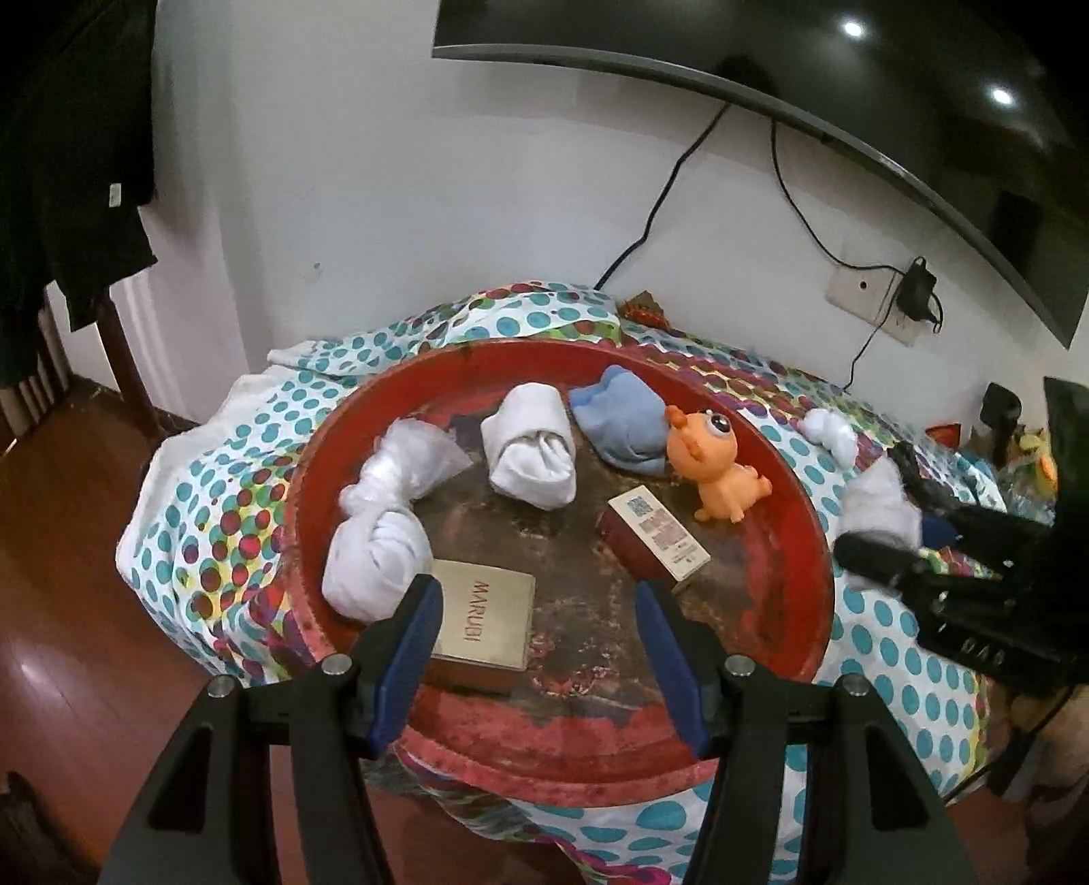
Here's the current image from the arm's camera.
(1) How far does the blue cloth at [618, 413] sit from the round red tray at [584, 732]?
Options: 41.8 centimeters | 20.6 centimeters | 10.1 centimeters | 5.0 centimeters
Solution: 20.6 centimeters
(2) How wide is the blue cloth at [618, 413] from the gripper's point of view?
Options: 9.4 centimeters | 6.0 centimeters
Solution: 6.0 centimeters
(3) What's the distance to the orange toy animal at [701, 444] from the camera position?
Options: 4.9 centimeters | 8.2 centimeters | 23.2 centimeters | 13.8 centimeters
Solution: 23.2 centimeters
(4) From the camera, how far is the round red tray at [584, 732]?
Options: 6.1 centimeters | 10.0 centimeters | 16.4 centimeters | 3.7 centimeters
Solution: 16.4 centimeters
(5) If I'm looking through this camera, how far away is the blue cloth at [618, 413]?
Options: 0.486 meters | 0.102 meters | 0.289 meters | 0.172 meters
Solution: 0.289 meters
